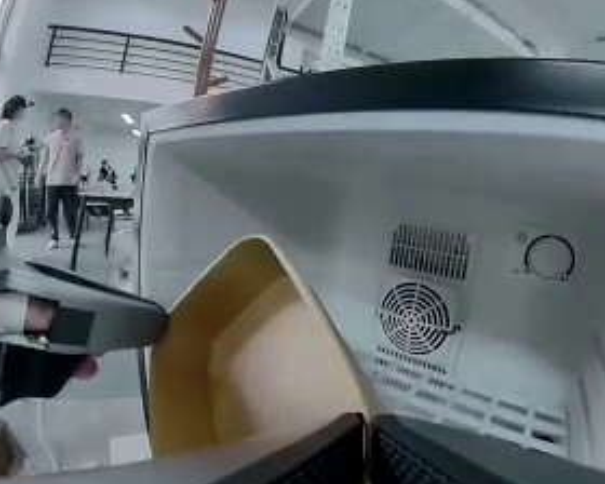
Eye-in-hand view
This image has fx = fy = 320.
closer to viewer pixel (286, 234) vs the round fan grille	round fan grille
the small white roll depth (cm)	No small white roll in view.
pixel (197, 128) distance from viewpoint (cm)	22.3
